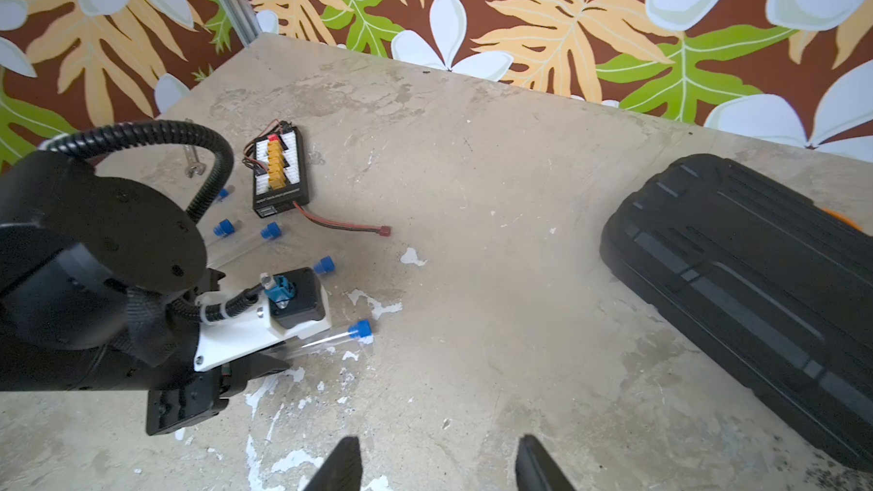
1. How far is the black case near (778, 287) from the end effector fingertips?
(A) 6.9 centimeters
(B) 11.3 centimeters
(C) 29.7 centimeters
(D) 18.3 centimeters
C
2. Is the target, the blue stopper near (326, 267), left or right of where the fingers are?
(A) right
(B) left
B
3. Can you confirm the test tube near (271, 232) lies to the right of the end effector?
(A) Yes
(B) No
B
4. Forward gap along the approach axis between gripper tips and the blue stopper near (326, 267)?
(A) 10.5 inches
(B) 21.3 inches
A
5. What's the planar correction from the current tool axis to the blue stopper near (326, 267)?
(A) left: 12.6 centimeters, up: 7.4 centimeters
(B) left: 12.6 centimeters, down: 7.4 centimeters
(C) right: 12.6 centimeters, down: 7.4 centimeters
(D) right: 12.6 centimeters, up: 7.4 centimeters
B
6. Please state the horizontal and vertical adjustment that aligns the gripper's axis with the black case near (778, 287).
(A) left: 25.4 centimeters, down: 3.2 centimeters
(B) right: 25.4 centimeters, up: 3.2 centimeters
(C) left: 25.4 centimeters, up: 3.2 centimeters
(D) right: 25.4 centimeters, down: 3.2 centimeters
D
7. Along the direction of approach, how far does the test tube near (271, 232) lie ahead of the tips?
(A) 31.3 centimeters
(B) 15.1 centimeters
A
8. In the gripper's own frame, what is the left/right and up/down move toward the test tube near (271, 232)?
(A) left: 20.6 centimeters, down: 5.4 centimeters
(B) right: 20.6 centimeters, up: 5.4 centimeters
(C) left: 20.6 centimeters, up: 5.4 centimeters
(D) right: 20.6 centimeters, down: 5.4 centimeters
A
